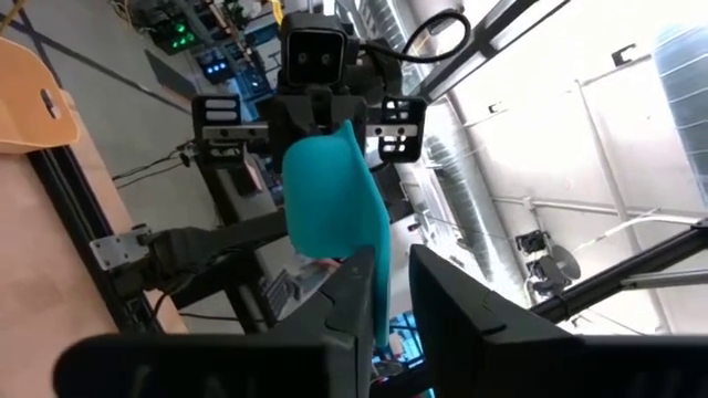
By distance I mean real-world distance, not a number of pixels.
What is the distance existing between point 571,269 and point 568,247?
207 mm

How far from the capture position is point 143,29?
393.0cm

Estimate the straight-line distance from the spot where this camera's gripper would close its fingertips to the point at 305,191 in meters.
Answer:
0.059

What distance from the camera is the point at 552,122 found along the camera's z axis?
2.531 m

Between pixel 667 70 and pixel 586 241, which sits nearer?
pixel 667 70

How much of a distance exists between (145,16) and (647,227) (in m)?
4.893

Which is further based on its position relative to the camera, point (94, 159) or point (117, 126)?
point (117, 126)

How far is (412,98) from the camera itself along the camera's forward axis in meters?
0.303

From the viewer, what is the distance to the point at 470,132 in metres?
3.824

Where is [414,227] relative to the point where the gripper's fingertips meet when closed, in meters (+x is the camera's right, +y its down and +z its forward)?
(0.719, 0.298, 4.483)

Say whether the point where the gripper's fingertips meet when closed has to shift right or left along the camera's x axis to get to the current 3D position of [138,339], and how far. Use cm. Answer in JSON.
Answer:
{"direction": "left", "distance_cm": 3.2}

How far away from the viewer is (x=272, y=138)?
261mm

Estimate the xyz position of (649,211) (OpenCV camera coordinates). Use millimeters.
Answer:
(1636, 52, 1981)

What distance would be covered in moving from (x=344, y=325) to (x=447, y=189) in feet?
13.684

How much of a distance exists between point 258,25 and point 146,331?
492.7cm

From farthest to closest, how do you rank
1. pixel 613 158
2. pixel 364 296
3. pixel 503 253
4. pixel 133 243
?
pixel 503 253 > pixel 613 158 > pixel 133 243 > pixel 364 296

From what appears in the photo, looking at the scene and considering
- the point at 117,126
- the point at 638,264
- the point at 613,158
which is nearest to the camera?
the point at 638,264

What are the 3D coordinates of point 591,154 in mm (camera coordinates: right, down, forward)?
(1501, -309, 2279)

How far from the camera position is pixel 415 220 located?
459.5 centimetres

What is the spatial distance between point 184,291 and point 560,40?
2.400 m

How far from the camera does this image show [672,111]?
122.4cm

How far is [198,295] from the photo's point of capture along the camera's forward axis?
0.971 m

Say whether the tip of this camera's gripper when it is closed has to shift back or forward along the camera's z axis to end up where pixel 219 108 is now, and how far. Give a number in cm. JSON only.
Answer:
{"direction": "forward", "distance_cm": 15.8}

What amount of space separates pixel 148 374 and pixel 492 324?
51 millimetres

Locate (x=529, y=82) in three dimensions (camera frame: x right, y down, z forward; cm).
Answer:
(126.2, -88.0, 261.2)

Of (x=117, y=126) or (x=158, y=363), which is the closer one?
(x=158, y=363)

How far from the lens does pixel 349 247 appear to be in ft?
0.503
